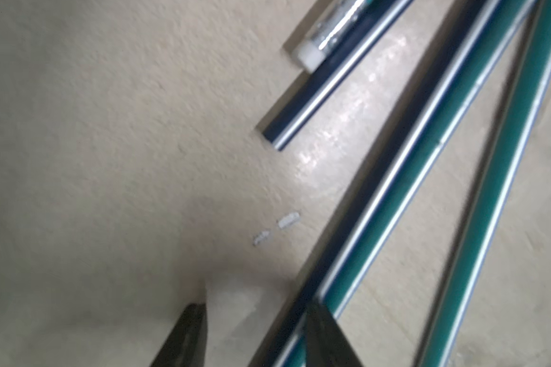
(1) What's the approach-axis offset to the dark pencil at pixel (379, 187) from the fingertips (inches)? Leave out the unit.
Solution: 0.5
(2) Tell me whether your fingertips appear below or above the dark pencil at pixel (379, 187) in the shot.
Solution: below
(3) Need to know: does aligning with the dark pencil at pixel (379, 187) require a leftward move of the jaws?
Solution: nope
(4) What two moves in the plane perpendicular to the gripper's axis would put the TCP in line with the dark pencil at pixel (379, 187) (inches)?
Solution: right 1.3, up 1.4
